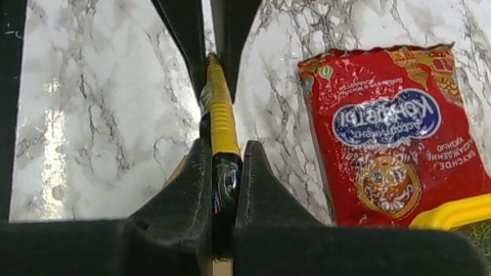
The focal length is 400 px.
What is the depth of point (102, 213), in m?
0.42
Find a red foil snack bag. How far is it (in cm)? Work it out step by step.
Pixel: (400, 156)
Opposite edges: (319, 151), (464, 113)
Size in pixels = √((464 − 319)² + (151 − 113)²) = 150 px
Real size ≈ 18.0 cm
Depth = focal length × real size ÷ size in pixels = 400 × 18.0 ÷ 150 = 48.0 cm
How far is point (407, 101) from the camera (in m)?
0.47
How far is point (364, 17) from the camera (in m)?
0.58
